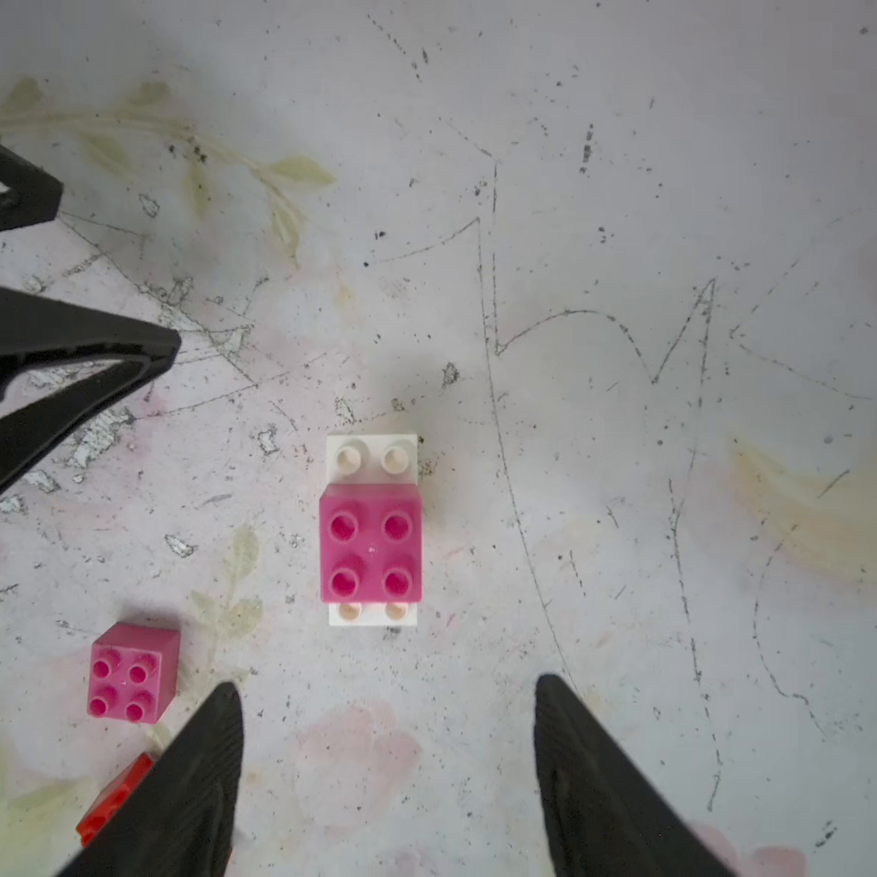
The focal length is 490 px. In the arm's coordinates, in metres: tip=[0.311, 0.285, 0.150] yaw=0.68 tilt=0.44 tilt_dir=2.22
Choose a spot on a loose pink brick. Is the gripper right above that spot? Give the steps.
Loose pink brick: at (131, 672)
Going straight down, the gripper lands at: (382, 606)
Error right in the image ≈ -0.108 m
Error up in the image ≈ -0.051 m
Image right, in the arm's axes = (cos(yaw), sin(yaw)) = (cos(0.68), sin(0.68)) = (0.778, 0.629)
Image up, in the arm's axes = (-sin(yaw), cos(yaw)) = (-0.629, 0.778)
Move = error right * image right + error up * image up = -0.108 * (0.778, 0.629) + (-0.051) * (-0.629, 0.778) = (-0.052, -0.108) m
Target = tip + move = (0.311, 0.285) + (-0.052, -0.108) = (0.259, 0.177) m
Length of the move = sqrt((-0.052)^2 + (-0.108)^2) = 0.120 m
Lined up (within 0.02 m)? 0.120 >= 0.02, so no
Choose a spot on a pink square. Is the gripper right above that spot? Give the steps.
Pink square: at (369, 544)
Going straight down, the gripper lands at: (382, 606)
Error right in the image ≈ -0.004 m
Error up in the image ≈ 0.017 m
Image right, in the arm's axes = (cos(yaw), sin(yaw)) = (cos(0.68), sin(0.68)) = (0.778, 0.629)
Image up, in the arm's axes = (-sin(yaw), cos(yaw)) = (-0.629, 0.778)
Move = error right * image right + error up * image up = -0.004 * (0.778, 0.629) + 0.017 * (-0.629, 0.778) = (-0.014, 0.011) m
Target = tip + move = (0.311, 0.285) + (-0.014, 0.011) = (0.297, 0.296) m
Length of the move = sqrt((-0.014)^2 + 0.011^2) = 0.018 m
Lined up (within 0.02 m)? 0.018 < 0.02, so yes
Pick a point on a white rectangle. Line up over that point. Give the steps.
White rectangle: at (373, 454)
Going straight down, the gripper lands at: (382, 606)
Error right in the image ≈ -0.003 m
Error up in the image ≈ 0.041 m
Image right, in the arm's axes = (cos(yaw), sin(yaw)) = (cos(0.68), sin(0.68)) = (0.778, 0.629)
Image up, in the arm's axes = (-sin(yaw), cos(yaw)) = (-0.629, 0.778)
Move = error right * image right + error up * image up = -0.003 * (0.778, 0.629) + 0.041 * (-0.629, 0.778) = (-0.028, 0.030) m
Target = tip + move = (0.311, 0.285) + (-0.028, 0.030) = (0.283, 0.315) m
Length of the move = sqrt((-0.028)^2 + 0.030^2) = 0.041 m
Lined up before the move (within 0.02 m)? 0.041 >= 0.02, so no
